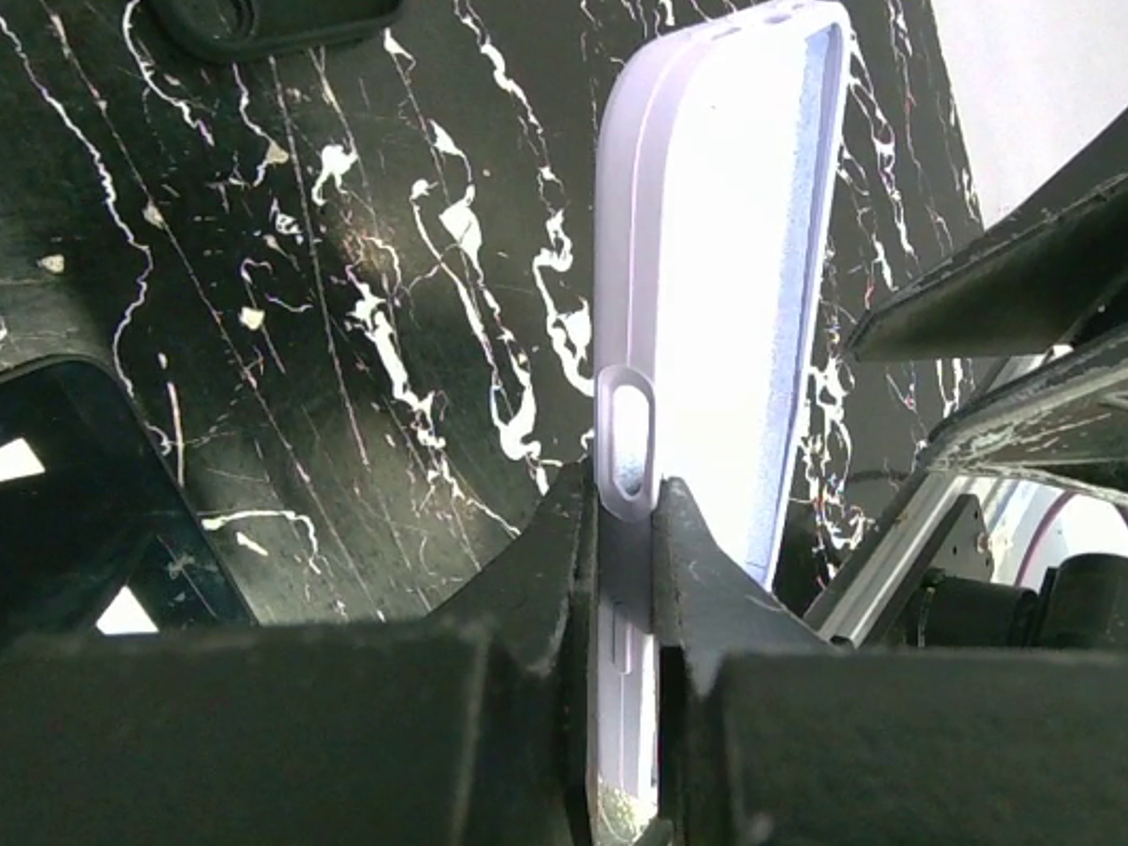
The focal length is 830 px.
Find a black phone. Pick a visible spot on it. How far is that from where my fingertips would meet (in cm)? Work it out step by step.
Where the fingertips would meet: pixel (632, 490), depth ≈ 14.9 cm
Black phone: pixel (77, 514), depth ≈ 20.0 cm
Ahead = object depth - fingertip depth = 20.0 - 14.9 = 5.1 cm
Right of the fingertips ≈ -13.7 cm
Down from the fingertips ≈ 1.3 cm
Distance = √(ahead² + right² + down²) = √(5.1² + (-13.7)² + 1.3²) = 14.7 cm
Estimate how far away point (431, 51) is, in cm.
28.0
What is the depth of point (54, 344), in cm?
20.2
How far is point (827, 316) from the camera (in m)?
0.453
